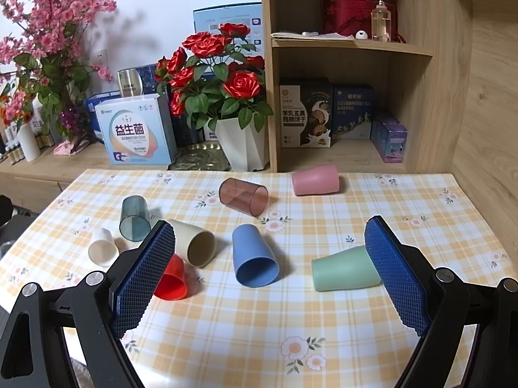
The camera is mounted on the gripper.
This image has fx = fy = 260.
[request] To push the potted rose plant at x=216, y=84 closer to the pink cup at x=322, y=180, which way in the camera image should the gripper shove it, right or left?
[reply] Right
[request] If the gripper ignored the item closer to the image's bottom edge, which of the potted rose plant or the blue cup at x=258, y=273 would it pick?
[reply] The potted rose plant
[request] If the photo were rotated 180 degrees, which side of the potted rose plant would the green cup at x=348, y=270 be on, left or right?
[reply] Left
[request] Is the x-value of the pink cup at x=322, y=180 larger than that of the beige cup at x=202, y=245 in the image?
[reply] Yes
[request] To line the green cup at x=348, y=270 up vertically with the blue cup at x=258, y=273 in the picture, must the green cup at x=348, y=270 slide to the left?
[reply] Yes
